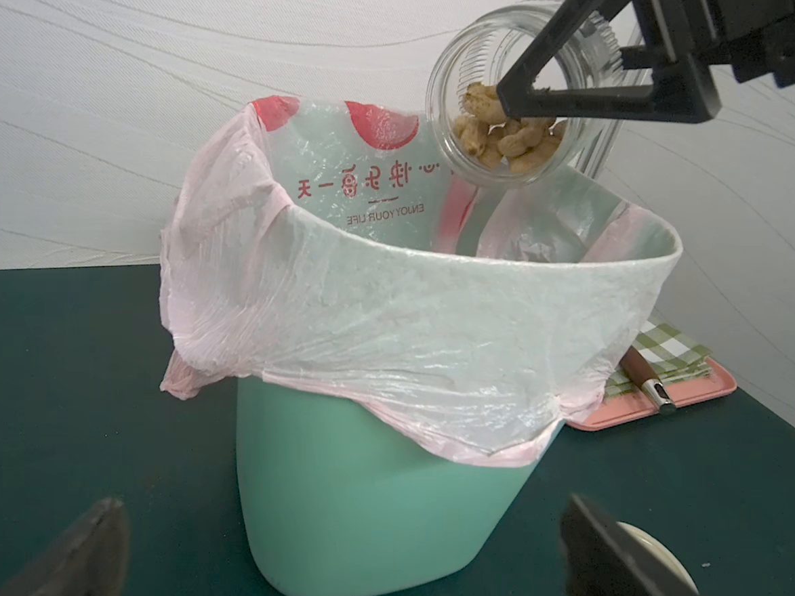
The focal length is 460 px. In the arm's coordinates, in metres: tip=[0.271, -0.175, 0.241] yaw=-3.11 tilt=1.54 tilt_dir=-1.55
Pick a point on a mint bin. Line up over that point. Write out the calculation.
Mint bin: at (368, 515)
Spot straight below the gripper: below the picture
Offset right in the picture ≈ 0.038 m
Offset up in the picture ≈ 0.094 m
Picture right, in the arm's axes = (cos(yaw), sin(yaw)) = (cos(-3.11), sin(-3.11)) = (-1.000, -0.032)
Picture up, in the arm's axes = (-sin(yaw), cos(yaw)) = (0.032, -1.000)
Move = offset right × picture right + offset up × picture up = 0.038 × (-1.000, -0.032) + 0.094 × (0.032, -1.000) = (-0.035, -0.095) m
New position = tip + move = (0.271, -0.175) + (-0.035, -0.095) = (0.236, -0.270) m
Length of the move = √((-0.035)² + (-0.095)²) = 0.101 m
Lined up before the move (within 0.02 m)? 0.101 ≥ 0.02, so no
